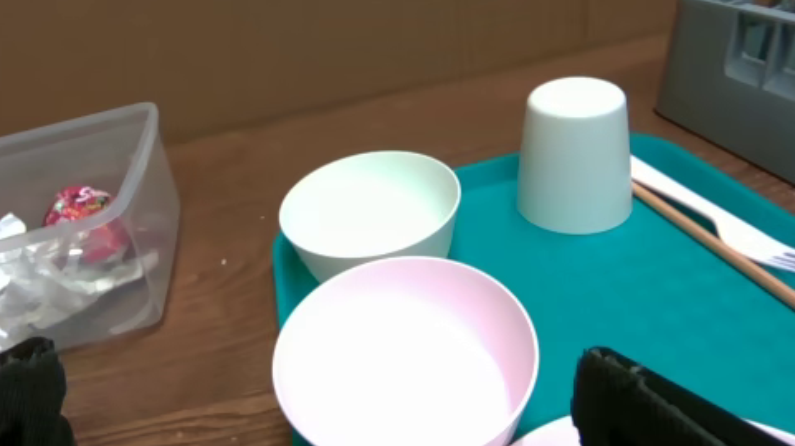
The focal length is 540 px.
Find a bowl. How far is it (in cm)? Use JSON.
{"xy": [405, 364], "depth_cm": 28.1}
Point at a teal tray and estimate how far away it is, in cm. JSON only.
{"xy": [625, 289], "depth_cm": 30.4}
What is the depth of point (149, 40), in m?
0.57
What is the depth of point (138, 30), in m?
0.56
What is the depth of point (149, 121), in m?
0.41
